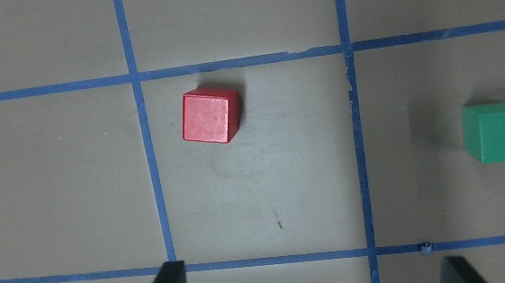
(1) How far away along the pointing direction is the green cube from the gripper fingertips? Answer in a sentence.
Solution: Projected onto the approach axis, the distance from the fingertips to the green cube comes to 24.4 centimeters.
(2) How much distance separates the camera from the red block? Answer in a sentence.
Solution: The distance from the camera to the red block is 42.0 centimeters.
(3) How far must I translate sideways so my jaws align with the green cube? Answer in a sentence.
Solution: I need to move sideways to line up with the green cube, and the move is 19.7 centimeters right.
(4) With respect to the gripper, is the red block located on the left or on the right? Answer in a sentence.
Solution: To center on the red block, the arm must translate left.
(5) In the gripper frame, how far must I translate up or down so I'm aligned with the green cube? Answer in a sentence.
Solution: In the gripper's frame, the green cube sits relative to its pointing line, up or down, at 1.9 centimeters up.
